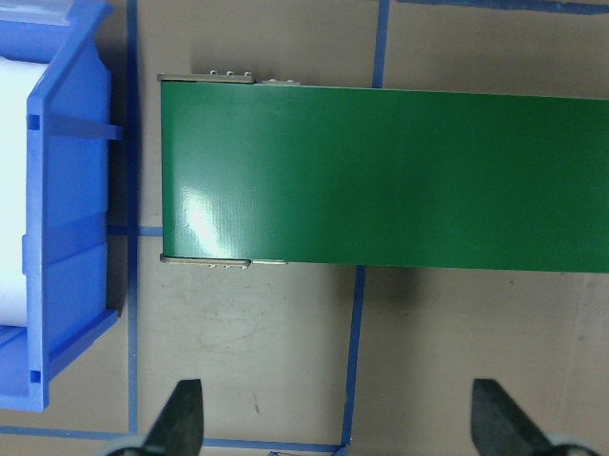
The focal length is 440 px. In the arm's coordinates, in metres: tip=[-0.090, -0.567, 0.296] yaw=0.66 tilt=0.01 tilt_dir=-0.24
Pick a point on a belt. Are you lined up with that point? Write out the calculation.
Belt: pixel (381, 170)
Where the gripper would land: (321, 263)
Error right in the picture ~ 0.052 m
Error up in the picture ~ 0.080 m
Picture right, in the arm's axes = (cos(yaw), sin(yaw)) = (cos(0.66), sin(0.66)) = (0.790, 0.613)
Picture up, in the arm's axes = (-sin(yaw), cos(yaw)) = (-0.613, 0.790)
Move = error right * picture right + error up * picture up = 0.052 * (0.790, 0.613) + 0.080 * (-0.613, 0.790) = (-0.008, 0.095) m
Target = tip + move = (-0.090, -0.567) + (-0.008, 0.095) = (-0.098, -0.472) m
Distance to move = sqrt((-0.008)**2 + 0.095**2) = 0.095 m
Lined up (within 0.02 m)? 0.095 >= 0.02, so no
